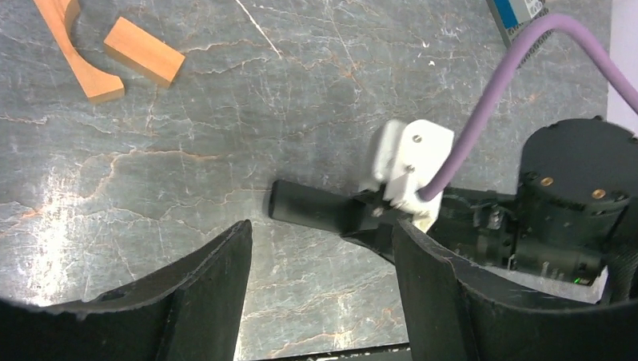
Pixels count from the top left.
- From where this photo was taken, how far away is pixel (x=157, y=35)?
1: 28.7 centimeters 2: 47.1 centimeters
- 1
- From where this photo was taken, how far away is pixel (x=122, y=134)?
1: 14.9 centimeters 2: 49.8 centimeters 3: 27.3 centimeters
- 3
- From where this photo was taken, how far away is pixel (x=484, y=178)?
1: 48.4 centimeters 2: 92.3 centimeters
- 1
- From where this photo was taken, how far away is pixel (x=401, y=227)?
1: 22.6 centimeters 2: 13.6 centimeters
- 2
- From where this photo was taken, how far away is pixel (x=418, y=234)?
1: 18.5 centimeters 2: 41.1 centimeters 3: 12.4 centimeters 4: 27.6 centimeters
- 3
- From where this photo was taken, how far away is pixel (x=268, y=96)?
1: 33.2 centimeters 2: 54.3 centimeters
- 1
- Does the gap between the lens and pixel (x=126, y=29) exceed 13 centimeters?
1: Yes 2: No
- 1
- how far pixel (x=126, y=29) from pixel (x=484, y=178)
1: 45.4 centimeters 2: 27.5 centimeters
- 1
